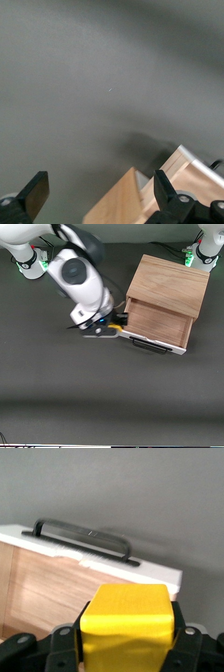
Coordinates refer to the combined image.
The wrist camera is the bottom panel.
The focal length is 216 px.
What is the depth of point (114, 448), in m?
0.44
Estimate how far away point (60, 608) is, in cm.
40.4
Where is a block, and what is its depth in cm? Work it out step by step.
Location: (127, 618)
Edge pixels: (79, 628), (174, 628)
Apparent span = 174 - 79 = 95 px
True span ~ 4.9 cm
Distance from the camera = focal length * true span / apparent span = 216 * 4.9 / 95 = 11.1 cm
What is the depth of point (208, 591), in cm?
45.2
